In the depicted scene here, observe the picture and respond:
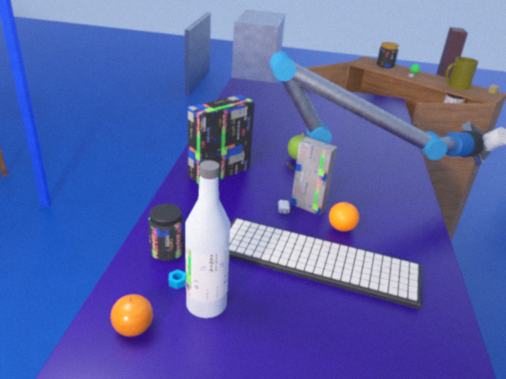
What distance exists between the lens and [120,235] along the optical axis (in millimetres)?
2221

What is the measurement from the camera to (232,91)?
1848mm

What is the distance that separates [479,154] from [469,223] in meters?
1.463

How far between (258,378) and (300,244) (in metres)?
0.345

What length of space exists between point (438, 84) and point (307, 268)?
51.79 inches

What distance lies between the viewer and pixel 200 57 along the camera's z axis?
399.5 centimetres

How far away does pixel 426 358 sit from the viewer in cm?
80.4

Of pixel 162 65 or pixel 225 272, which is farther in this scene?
pixel 162 65

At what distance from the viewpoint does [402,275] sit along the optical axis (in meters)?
0.956

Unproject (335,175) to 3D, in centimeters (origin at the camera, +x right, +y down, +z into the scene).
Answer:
(23.9, -4.0, 132.9)

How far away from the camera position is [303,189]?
114.4 cm

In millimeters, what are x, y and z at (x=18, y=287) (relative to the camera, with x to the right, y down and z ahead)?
(-965, 405, 1891)

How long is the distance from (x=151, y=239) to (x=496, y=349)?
1.520m

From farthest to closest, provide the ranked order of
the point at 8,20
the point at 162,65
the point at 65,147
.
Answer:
1. the point at 162,65
2. the point at 65,147
3. the point at 8,20

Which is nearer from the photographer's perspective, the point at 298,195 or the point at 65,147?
the point at 298,195

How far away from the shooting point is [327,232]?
109.4cm

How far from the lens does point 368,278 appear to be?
0.943 metres
